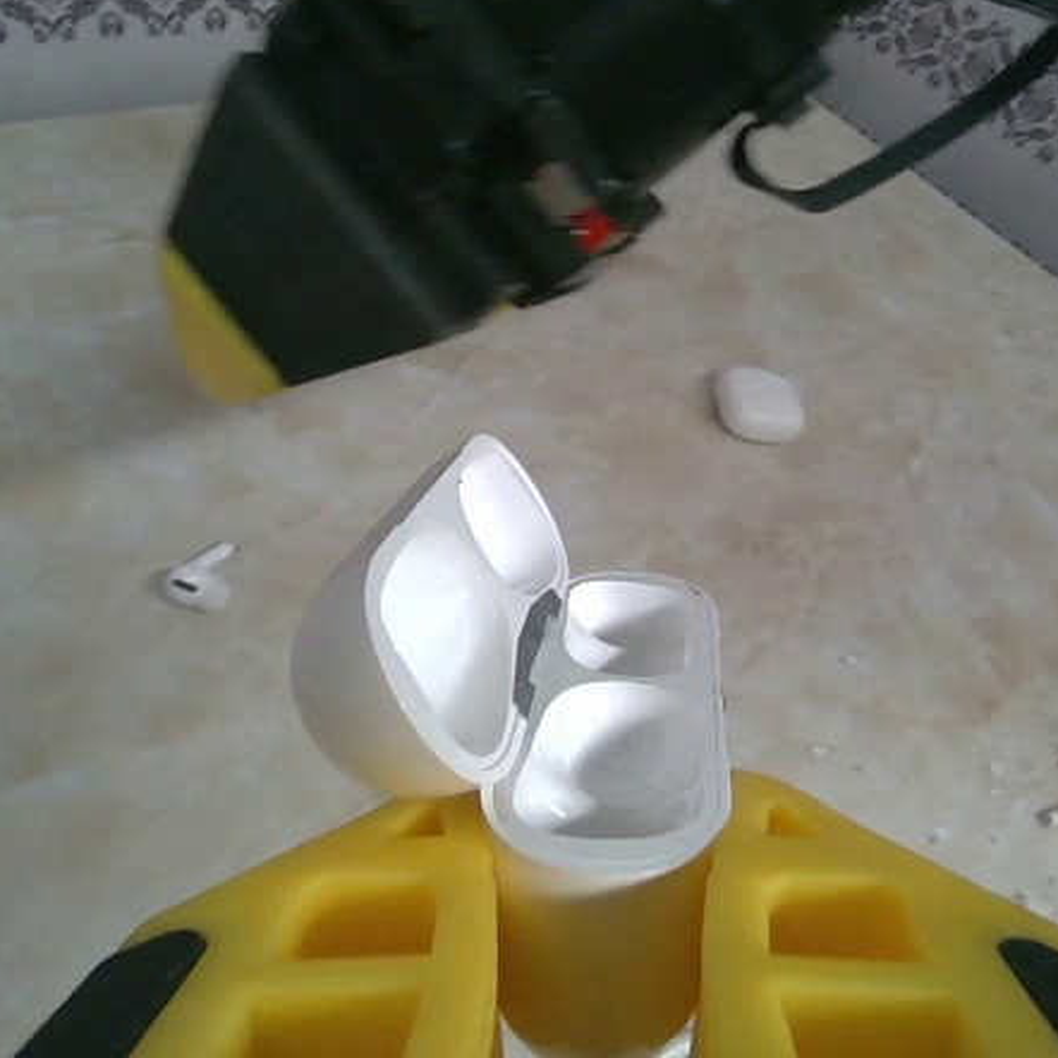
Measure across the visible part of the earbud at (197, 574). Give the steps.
Physical size ~ 2.0 cm
Opposite edges: (165, 571), (222, 577)
Size in the image = sqrt((222 - 165)**2 + (577 - 571)**2) = 57 px
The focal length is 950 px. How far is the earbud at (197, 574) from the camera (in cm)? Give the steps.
Distance = focal length * physical size / size in the image = 950 * 2.0 / 57 = 33.3 cm
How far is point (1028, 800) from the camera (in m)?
0.389
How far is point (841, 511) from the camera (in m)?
0.478
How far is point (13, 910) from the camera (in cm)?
26.8
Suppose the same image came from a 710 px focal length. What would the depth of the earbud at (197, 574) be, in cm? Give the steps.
Distance = focal length * physical size / size in the image = 710 * 2.0 / 57 = 24.9 cm
